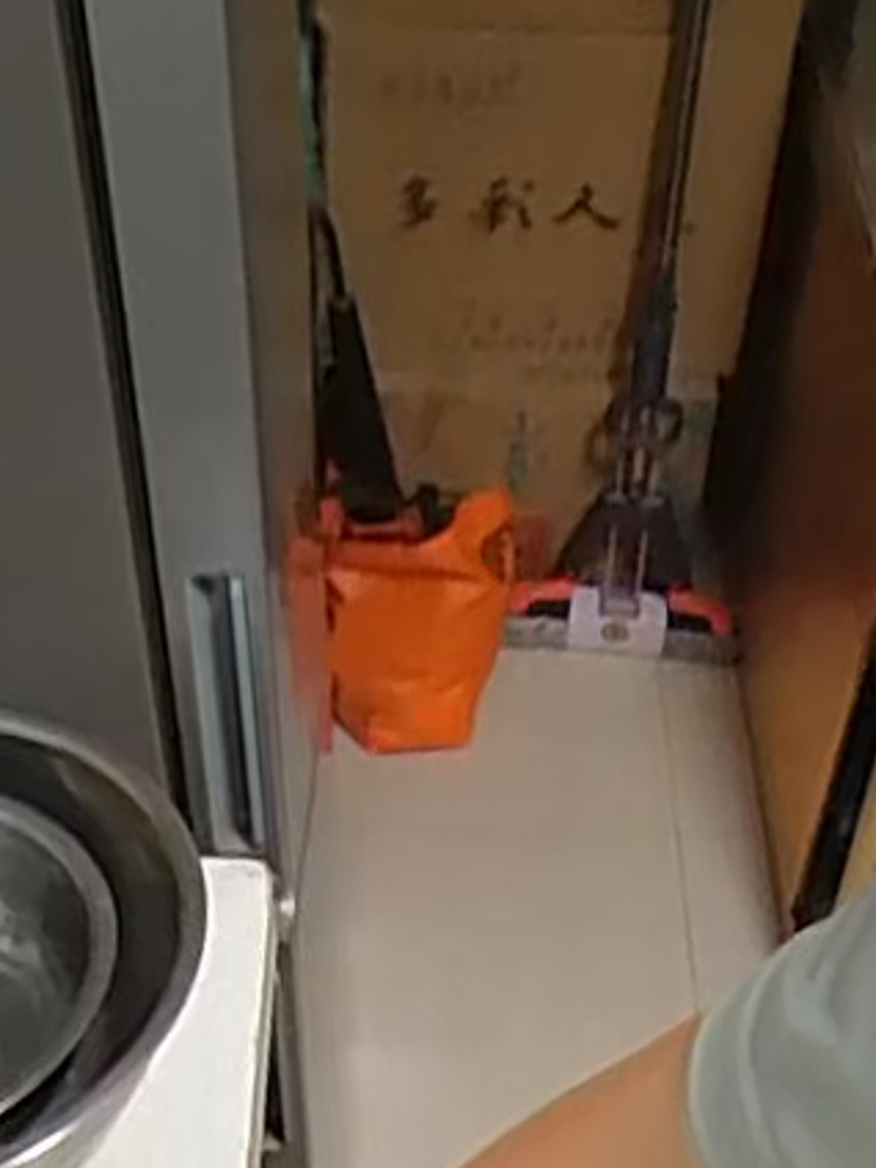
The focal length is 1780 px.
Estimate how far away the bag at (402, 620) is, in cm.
197.4
